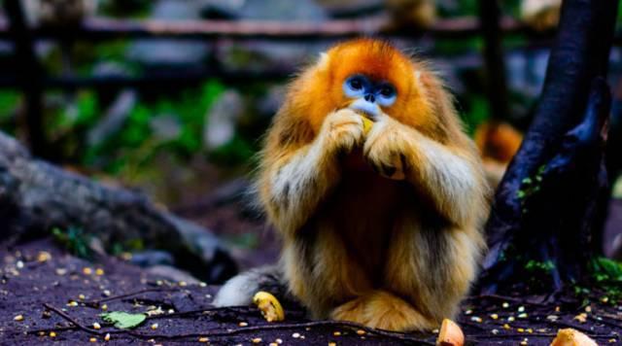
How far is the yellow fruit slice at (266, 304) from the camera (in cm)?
368.6
